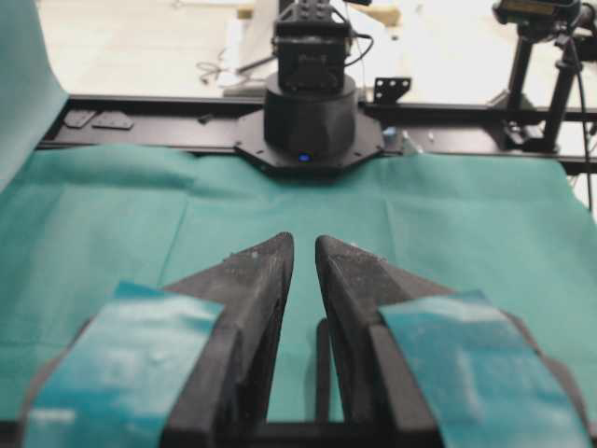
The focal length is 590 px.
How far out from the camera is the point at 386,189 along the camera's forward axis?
71.7 centimetres

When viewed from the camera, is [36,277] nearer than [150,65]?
Yes

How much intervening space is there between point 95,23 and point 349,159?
2149 mm

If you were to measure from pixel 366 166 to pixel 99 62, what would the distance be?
1.673 m

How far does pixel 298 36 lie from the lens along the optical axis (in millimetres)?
695

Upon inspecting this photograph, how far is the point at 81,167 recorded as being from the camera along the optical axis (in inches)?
29.16

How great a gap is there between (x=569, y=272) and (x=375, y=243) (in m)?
0.194

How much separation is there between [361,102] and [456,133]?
0.509 ft

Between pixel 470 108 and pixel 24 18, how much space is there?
0.651 m

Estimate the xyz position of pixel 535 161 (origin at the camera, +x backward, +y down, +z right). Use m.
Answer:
(-0.763, -0.076, 0.318)

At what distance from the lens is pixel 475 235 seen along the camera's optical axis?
64.2 cm

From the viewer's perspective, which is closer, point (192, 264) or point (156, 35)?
point (192, 264)

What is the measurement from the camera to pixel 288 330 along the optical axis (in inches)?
20.43

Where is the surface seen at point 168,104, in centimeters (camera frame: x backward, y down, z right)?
(-92.6, -18.0, -18.8)

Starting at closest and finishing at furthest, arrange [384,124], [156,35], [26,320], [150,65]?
[26,320]
[384,124]
[150,65]
[156,35]

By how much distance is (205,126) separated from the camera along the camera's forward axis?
878 mm

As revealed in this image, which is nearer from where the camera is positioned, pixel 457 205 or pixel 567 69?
pixel 457 205

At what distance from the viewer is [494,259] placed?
60.7 cm

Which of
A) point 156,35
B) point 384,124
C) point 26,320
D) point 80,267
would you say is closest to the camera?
point 26,320

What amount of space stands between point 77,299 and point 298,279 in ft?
0.680

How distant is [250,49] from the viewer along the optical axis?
2193 mm

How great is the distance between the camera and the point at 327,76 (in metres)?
0.720

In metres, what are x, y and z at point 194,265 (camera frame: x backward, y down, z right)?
(-0.594, 0.046, -0.094)
